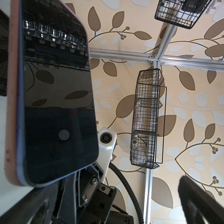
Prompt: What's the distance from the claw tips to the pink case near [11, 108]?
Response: My estimate: 82 mm.

